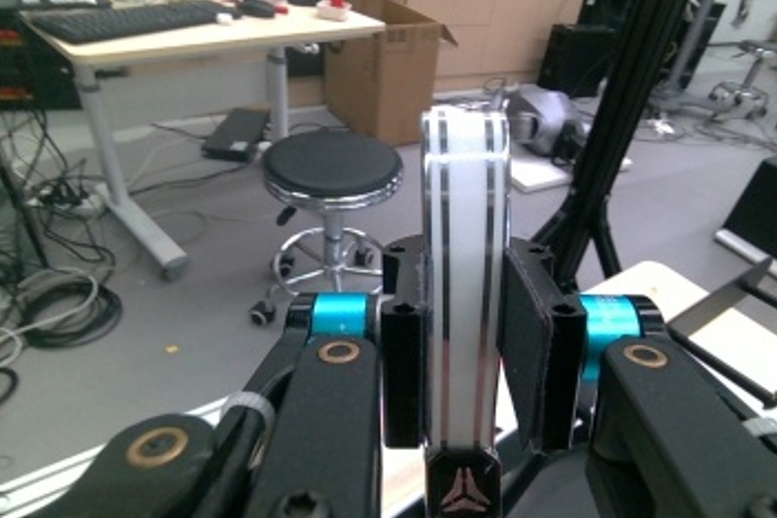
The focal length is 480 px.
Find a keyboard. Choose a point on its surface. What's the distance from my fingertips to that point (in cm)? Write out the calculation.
Where the fingertips would meet: at (460, 283), depth ≈ 11.2 cm
Keyboard: at (122, 18), depth ≈ 107.5 cm
Forward = object depth - fingertip depth = 107.5 - 11.2 = 96.3 cm
Right of the fingertips ≈ -67.0 cm
Down from the fingertips ≈ -54.2 cm
Straight-line distance = sqrt(forward^2 + right^2 + down^2) = sqrt(96.3^2 + (-67.0)^2 + (-54.2)^2) = 129.2 cm
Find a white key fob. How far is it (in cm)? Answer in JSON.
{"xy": [463, 324], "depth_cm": 9.3}
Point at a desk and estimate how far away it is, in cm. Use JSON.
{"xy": [169, 43], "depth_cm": 106.2}
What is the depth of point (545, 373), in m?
0.077
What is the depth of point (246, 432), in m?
0.062
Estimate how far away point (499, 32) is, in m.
2.780
